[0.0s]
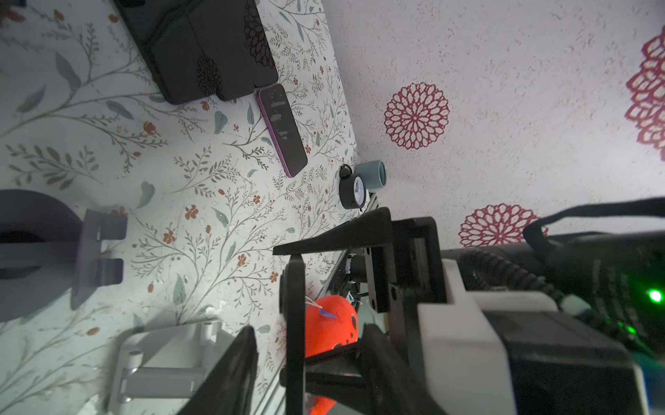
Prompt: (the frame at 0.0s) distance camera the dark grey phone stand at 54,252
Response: 170 mm

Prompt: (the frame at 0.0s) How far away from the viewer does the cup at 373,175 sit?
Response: 649 mm

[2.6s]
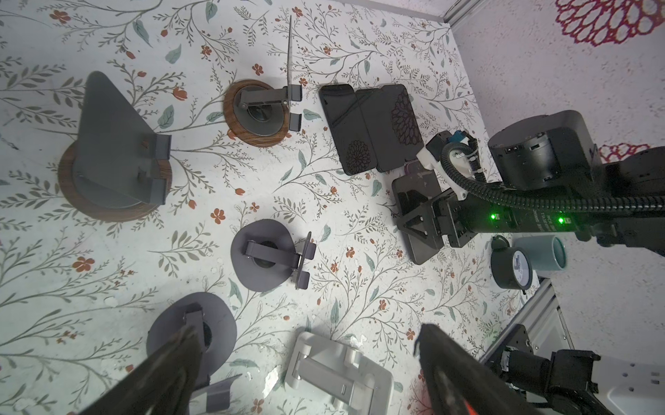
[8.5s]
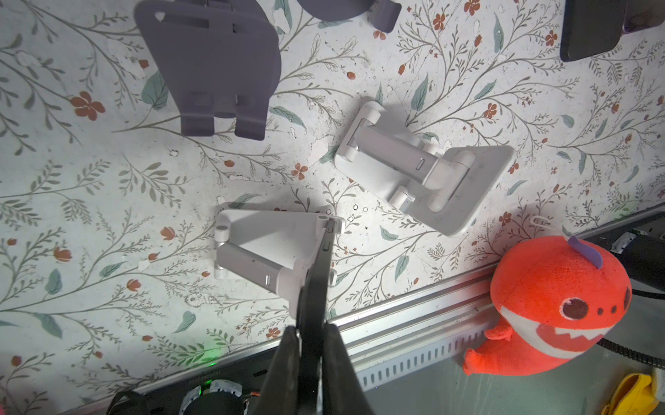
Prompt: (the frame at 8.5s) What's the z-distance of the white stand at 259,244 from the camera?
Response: 219 mm

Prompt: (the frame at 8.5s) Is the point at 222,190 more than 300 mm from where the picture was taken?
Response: no

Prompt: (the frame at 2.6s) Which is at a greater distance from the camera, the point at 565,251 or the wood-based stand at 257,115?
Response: the point at 565,251

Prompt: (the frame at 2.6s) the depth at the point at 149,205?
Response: 248 mm

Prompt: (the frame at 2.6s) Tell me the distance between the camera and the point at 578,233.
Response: 236 mm

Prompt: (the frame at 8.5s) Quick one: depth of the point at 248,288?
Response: 241 mm

